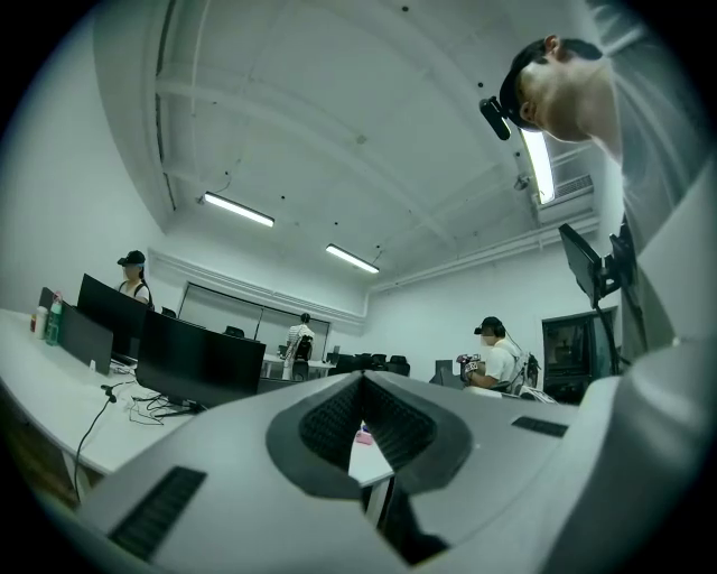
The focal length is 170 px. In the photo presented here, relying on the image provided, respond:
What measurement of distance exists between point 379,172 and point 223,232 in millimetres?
3469

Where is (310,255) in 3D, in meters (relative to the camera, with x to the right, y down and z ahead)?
(-1.198, -0.828, 4.167)

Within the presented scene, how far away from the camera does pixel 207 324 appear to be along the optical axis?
2803 mm

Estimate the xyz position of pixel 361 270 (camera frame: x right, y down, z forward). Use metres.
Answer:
(0.091, -0.468, 4.671)

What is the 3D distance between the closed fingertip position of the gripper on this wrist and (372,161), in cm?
249.4

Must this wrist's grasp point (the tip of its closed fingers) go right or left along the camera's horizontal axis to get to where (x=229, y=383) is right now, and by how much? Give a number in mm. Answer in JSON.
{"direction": "left", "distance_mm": 613}

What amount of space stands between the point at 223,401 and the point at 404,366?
3256 mm

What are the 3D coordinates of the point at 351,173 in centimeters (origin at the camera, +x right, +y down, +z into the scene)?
(-9.5, -161.0, 211.1)

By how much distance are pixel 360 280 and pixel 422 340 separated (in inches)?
94.80

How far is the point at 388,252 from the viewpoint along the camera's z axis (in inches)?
148.77

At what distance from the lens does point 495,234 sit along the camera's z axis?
8.105ft

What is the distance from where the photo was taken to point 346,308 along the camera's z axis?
4.451 meters

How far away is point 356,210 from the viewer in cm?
275.7

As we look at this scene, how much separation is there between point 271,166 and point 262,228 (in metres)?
1.586

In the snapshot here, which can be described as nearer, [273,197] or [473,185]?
[473,185]

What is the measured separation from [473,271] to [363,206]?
2327 millimetres

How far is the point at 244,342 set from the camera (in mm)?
707

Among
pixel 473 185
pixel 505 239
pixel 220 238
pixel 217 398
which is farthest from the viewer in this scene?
pixel 220 238

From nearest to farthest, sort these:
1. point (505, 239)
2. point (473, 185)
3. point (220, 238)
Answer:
1. point (473, 185)
2. point (505, 239)
3. point (220, 238)

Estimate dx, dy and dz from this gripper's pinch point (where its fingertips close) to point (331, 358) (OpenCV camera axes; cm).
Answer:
(-66.2, 166.5, 378.9)

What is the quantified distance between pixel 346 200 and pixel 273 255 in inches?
86.01

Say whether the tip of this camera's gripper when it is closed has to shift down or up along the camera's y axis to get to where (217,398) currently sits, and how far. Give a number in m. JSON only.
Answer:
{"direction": "down", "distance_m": 0.469}

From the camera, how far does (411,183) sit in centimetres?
213.4

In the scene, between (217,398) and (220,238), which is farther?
(220,238)

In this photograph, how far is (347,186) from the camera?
7.669 ft

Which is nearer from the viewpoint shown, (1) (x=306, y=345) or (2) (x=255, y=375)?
(2) (x=255, y=375)

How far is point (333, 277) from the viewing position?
4404mm
